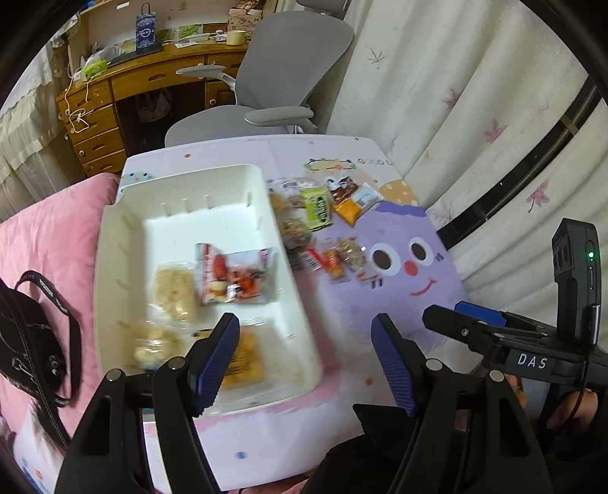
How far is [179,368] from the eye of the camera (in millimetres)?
73

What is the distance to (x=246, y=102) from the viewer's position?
86.4 centimetres

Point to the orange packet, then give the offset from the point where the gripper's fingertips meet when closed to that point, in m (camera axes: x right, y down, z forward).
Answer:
(243,361), offset (-0.061, 0.072, 0.089)

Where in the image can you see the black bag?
(30, 342)

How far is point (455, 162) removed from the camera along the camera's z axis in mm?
391

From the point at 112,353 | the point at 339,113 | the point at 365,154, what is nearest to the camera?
the point at 112,353

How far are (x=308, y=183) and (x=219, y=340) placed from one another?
360 mm

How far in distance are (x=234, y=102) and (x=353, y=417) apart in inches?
53.25

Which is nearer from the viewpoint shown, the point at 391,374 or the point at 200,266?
the point at 391,374

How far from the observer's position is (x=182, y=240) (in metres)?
0.341

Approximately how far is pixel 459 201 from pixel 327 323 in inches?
14.53

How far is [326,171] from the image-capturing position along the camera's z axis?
19.31 inches

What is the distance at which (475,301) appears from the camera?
40.3cm

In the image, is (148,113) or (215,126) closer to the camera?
(215,126)

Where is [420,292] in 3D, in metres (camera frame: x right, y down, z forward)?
(0.221, 0.066, 0.398)

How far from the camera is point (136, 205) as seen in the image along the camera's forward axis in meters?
0.303

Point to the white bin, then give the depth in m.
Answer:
[296, 304], 0.251 m

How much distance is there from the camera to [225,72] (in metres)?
0.825

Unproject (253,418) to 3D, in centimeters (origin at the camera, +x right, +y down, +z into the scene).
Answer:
(-6.5, 21.2, 25.1)

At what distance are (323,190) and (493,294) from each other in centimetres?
40.2
